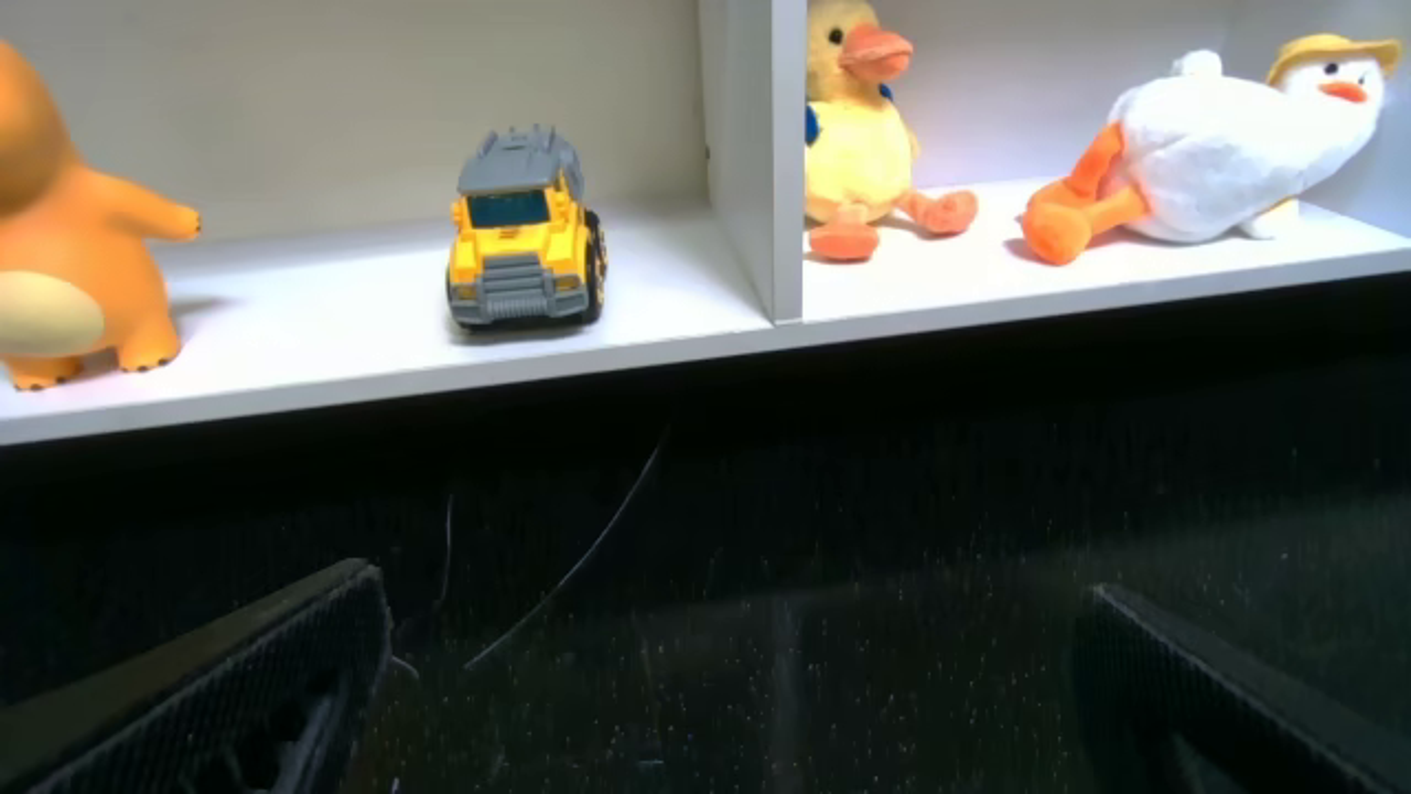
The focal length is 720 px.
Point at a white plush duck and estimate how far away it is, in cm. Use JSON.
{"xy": [1202, 164], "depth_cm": 31.3}
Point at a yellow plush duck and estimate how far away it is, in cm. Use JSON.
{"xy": [867, 122], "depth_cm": 35.0}
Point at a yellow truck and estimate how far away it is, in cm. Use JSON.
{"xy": [525, 228], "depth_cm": 29.9}
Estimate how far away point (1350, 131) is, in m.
0.321
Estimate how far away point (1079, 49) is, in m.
0.399
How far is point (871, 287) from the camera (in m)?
0.319
